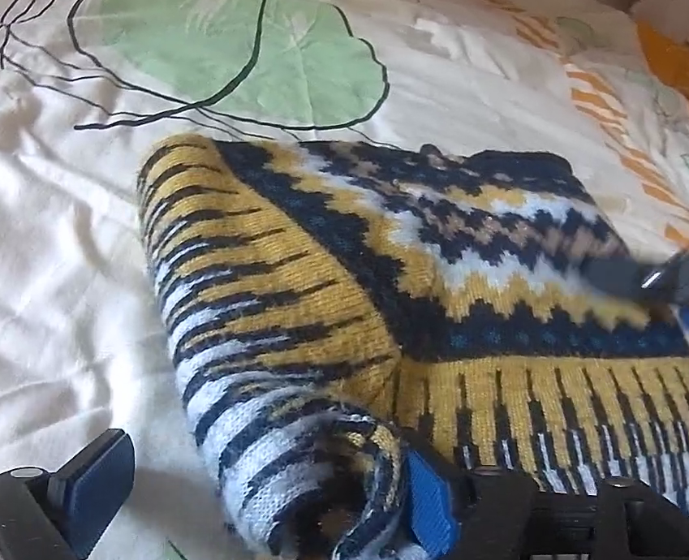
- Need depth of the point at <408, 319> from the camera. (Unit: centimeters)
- Roughly 16.8 centimeters from the viewpoint.
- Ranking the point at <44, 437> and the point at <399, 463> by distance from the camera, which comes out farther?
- The point at <44, 437> is further away.
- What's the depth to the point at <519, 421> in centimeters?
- The point at <519, 421> sits about 15.7 centimeters away.
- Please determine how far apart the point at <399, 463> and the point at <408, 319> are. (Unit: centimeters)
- 5.7 centimeters or so.
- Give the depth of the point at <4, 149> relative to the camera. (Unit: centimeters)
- Around 21.9 centimeters.
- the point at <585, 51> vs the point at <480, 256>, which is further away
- It would be the point at <585, 51>.
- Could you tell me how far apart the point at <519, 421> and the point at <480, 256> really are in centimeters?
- Roughly 6.8 centimeters in a straight line.
